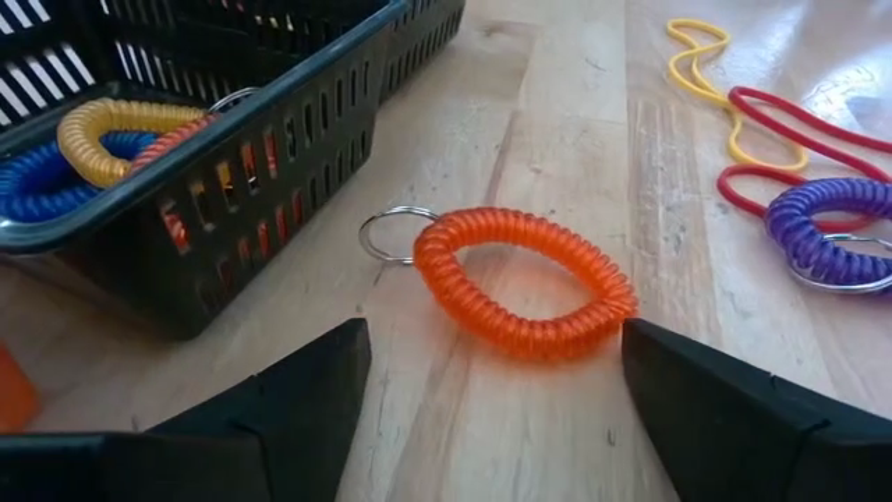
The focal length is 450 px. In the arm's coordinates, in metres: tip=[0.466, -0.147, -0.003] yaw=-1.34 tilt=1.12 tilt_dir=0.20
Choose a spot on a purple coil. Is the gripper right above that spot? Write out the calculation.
Purple coil: at (834, 265)
Going straight down, the gripper lands at: (491, 334)
Error right in the picture ≈ 0.094 m
Error up in the picture ≈ 0.020 m
Picture right, in the arm's axes = (cos(yaw), sin(yaw)) = (cos(-1.34), sin(-1.34)) = (0.229, -0.973)
Picture up, in the arm's axes = (-sin(yaw), cos(yaw)) = (0.973, 0.229)
Move = error right × picture right + error up × picture up = 0.094 × (0.229, -0.973) + 0.020 × (0.973, 0.229) = (0.041, -0.087) m
Goal = tip + move = (0.466, -0.147) + (0.041, -0.087) = (0.507, -0.234) m
Distance to move = √(0.041² + (-0.087)²) = 0.096 m
Lined up (within 0.02 m)? 0.096 ≥ 0.02, so no
